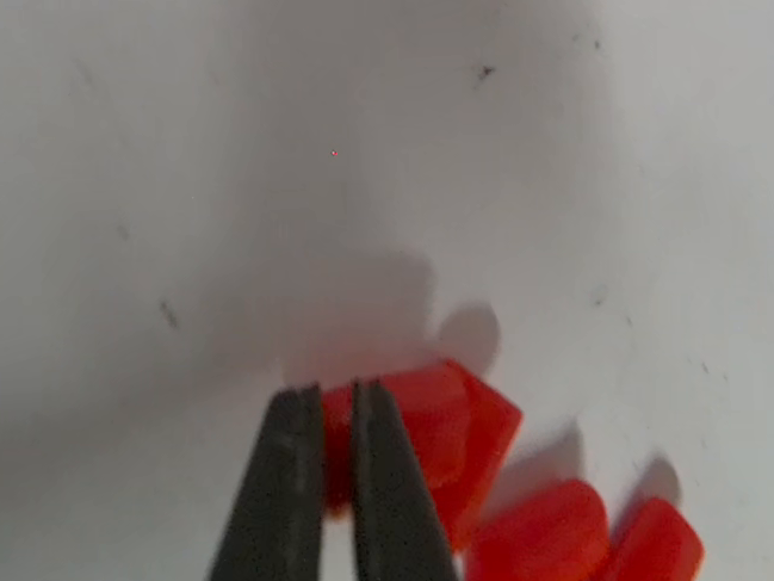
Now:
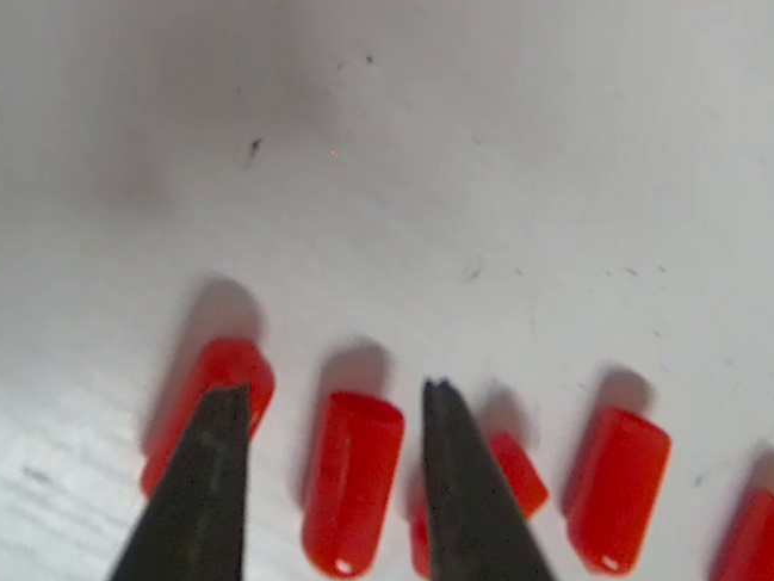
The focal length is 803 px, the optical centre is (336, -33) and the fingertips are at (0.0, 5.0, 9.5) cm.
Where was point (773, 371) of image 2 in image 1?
[769, 526]
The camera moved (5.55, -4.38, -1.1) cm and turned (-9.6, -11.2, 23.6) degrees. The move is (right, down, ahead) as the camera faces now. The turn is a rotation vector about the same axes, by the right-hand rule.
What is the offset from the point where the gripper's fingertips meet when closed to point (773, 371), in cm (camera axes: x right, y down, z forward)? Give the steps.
In image 1: (769, 526)
Lens distortion: small
Without the rotation = (769, 526) rotated by (9.6, 11.2, -23.6) degrees = (1133, 159)
Parallax in x = 1133 - 773 = 360 px
Pixels from centre = 1133 - 336 = 797 px
Depth = (focal length · move right - pixels from centre · move ahead) / parallax = (803 · 5.55 - 797 · (-1.1)) / 360 = (4456.65 - (-876.7)) / 360 = 5333.35 / 360 = 14.8 cm
Right of the camera ≈ 8.1 cm
Down from the camera ≈ 7.0 cm
From the fingertips = (right, down, depth) - fingertips = (8.1, 7.0, 14.8) - (0.0, 5.0, 9.5) = (8.1, 2.0, 5.3) cm
If I closed now, would that point be between the fingertips? no
